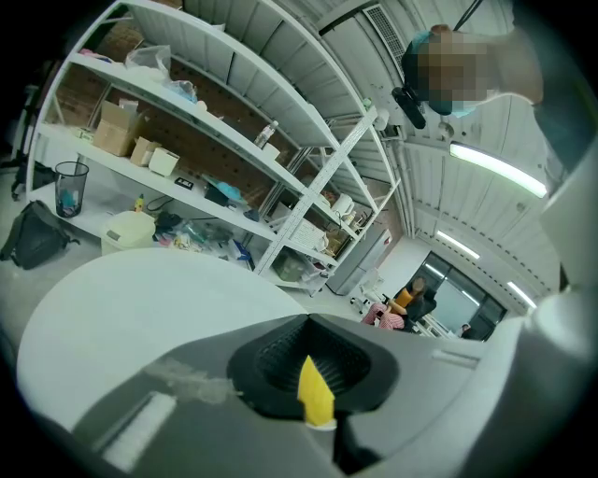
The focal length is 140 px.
the point at 239,260 or the point at 340,140 farther away ... The point at 340,140.
direct distance the point at 261,246–the point at 430,256 ... 5.20 m.
the point at 276,142 to the point at 340,140 straight line ... 0.76 m.
distance to the point at 261,246 minus distance to the point at 276,142 ... 0.44 m.
depth excess of the point at 430,256 over the point at 271,139 ... 2.56 m.
